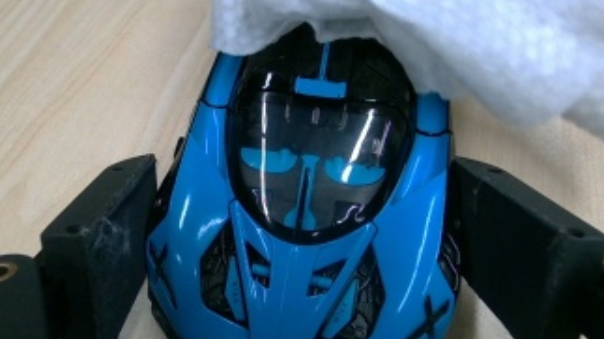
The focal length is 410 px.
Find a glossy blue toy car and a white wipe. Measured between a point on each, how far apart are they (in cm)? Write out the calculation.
Glossy blue toy car: pixel (303, 255), depth ~ 7.5 cm
White wipe: pixel (524, 36), depth ~ 7.6 cm
Gap in the image plane ~ 5.8 cm
Depth gap = 7.6 - 7.5 = 0.1 cm
Distance = sqrt(gap in the image plane**2 + depth gap**2) = sqrt(5.8**2 + 0.1**2) = 5.8 cm
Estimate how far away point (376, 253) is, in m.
0.07
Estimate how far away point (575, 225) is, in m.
0.06
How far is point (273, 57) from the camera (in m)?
0.09
